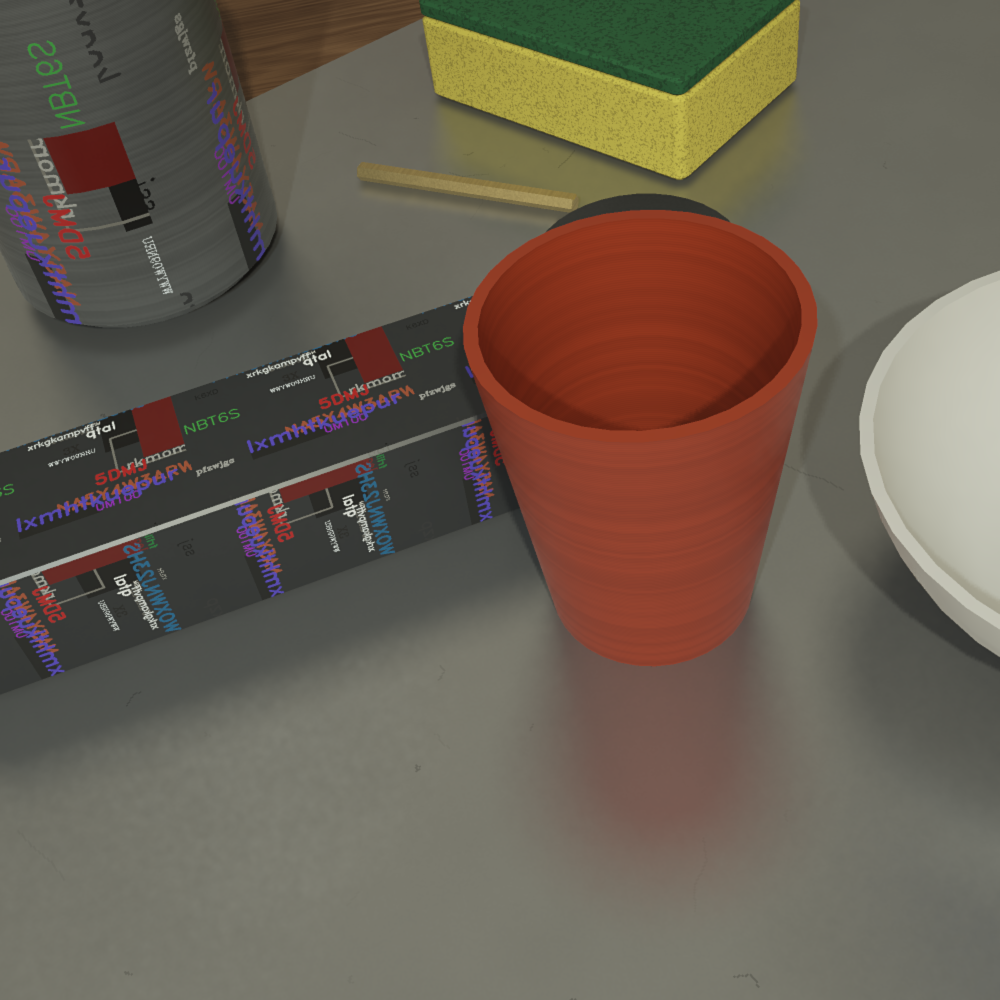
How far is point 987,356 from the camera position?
33.0 centimetres

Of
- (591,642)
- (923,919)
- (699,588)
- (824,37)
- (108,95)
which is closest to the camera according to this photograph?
(923,919)

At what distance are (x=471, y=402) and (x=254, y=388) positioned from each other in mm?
57

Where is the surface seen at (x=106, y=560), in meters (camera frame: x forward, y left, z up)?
(0.311, 0.092, -0.014)

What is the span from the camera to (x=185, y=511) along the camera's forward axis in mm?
312

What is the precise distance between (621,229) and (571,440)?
0.065 meters

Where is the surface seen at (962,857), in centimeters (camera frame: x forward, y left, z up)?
(27.3, -9.5, -7.4)

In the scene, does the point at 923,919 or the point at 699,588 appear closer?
the point at 923,919

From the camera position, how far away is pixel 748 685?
12.06 inches

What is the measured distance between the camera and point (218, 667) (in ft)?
1.075

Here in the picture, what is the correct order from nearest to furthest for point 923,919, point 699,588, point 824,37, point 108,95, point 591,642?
point 923,919 < point 699,588 < point 591,642 < point 108,95 < point 824,37

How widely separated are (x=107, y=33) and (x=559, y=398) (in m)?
0.159

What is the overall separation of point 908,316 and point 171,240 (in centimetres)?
21.9

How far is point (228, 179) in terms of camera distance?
0.403 meters

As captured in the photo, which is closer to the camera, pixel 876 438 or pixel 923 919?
pixel 923 919

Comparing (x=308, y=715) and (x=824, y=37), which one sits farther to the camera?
(x=824, y=37)

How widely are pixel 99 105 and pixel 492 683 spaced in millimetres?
191

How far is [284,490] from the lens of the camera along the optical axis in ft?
1.036

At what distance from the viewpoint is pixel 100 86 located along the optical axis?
14.06 inches

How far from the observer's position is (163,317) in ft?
1.360

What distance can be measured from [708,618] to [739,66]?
217 millimetres

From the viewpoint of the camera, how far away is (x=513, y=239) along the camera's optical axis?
429 millimetres

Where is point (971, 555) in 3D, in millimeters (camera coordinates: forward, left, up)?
(316, -112, -13)
